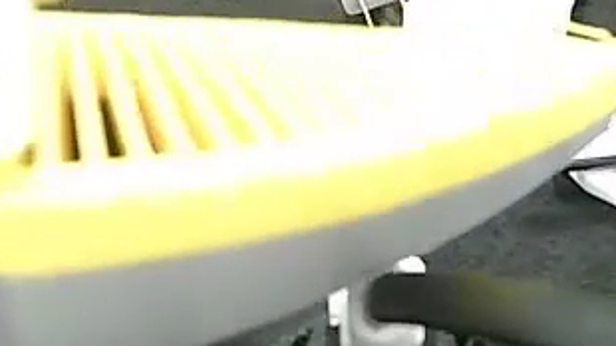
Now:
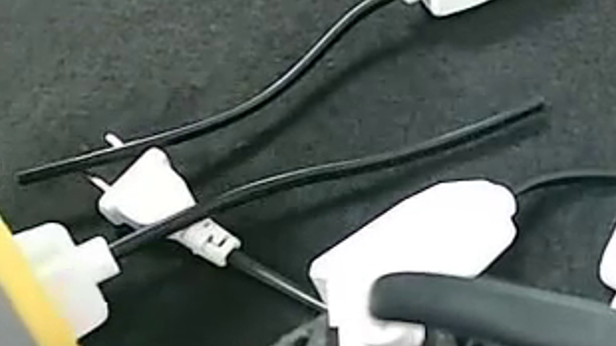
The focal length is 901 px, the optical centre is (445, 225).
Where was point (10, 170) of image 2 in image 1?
hidden
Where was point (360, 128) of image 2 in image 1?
out of view
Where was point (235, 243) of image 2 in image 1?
out of view
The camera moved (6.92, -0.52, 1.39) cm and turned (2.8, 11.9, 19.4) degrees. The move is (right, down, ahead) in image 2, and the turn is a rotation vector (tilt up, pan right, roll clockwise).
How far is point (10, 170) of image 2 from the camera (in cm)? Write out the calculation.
Match in image 1: hidden, so can't triangulate
Depth ≈ 27.6 cm
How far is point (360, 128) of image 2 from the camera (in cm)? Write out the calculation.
Match in image 1: out of view, so can't triangulate
Depth ≈ 27.7 cm
